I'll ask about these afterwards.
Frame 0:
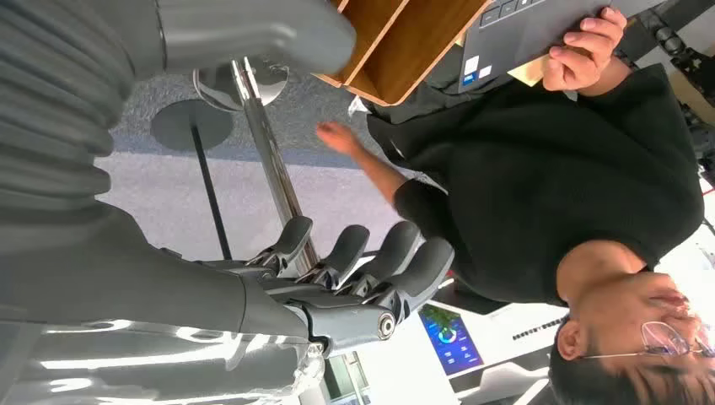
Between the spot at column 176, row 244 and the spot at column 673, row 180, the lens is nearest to the spot at column 673, row 180.
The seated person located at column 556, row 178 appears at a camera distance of 569 mm.
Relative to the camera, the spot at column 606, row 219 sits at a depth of 539 mm.
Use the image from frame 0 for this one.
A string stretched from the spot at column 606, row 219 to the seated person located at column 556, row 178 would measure 93 mm.
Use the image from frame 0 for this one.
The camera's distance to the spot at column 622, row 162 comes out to 549 mm.
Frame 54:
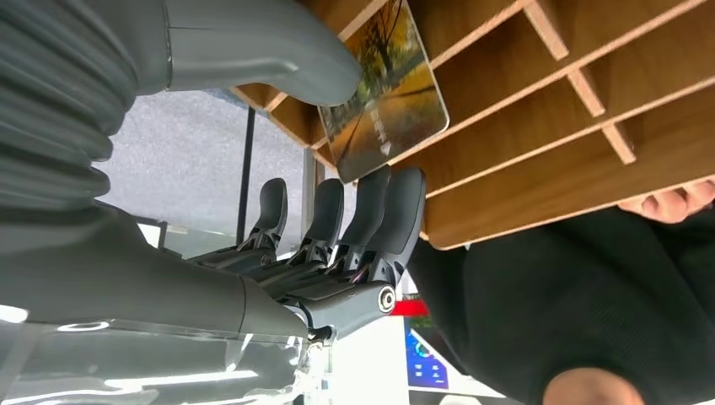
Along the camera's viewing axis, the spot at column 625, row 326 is 503 mm out.
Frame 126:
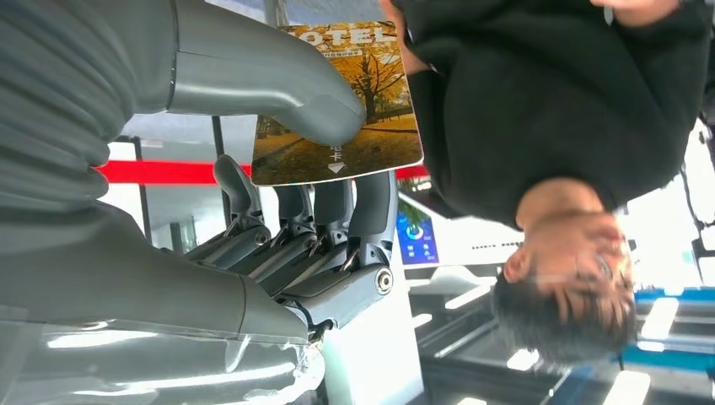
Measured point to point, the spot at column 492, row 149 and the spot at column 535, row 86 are 116 mm apart.
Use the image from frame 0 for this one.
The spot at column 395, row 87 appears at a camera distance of 204 mm.
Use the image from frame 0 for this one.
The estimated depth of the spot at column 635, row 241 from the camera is 531 mm.
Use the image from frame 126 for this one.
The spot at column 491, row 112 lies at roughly 610 mm from the camera.
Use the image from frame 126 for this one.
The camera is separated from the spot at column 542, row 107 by 569 mm.
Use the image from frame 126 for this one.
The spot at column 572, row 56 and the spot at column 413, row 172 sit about 697 mm from each other.
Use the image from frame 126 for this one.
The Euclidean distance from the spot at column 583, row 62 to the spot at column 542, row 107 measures 84 mm.
